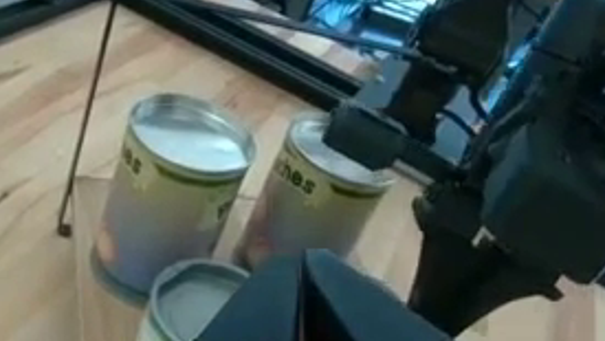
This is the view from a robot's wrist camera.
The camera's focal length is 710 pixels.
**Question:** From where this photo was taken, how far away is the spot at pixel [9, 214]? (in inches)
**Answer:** About 18.3 in

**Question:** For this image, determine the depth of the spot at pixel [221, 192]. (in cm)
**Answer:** About 35.2 cm

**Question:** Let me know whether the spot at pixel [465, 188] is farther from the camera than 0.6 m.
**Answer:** No

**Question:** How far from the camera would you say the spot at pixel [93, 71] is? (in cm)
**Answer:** About 64.4 cm

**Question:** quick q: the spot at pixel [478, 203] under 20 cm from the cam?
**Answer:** No

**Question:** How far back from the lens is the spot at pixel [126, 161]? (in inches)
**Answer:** About 13.7 in

